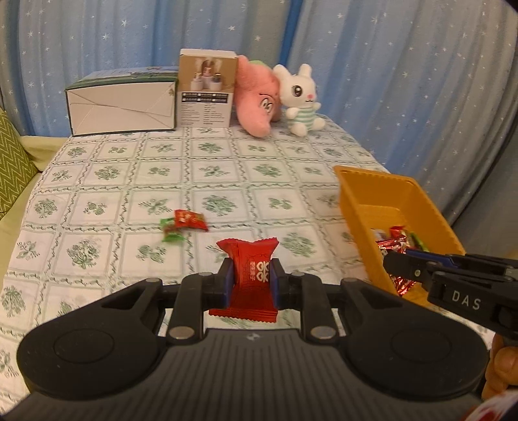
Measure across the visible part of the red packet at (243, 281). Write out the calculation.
True size ≈ 5.4 cm
Endpoints: (243, 319), (244, 240)
Size in pixels = √((244 − 243)² + (319 − 240)²) = 79 px
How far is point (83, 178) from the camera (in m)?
0.36
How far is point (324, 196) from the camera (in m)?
0.44
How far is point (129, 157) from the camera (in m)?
0.43
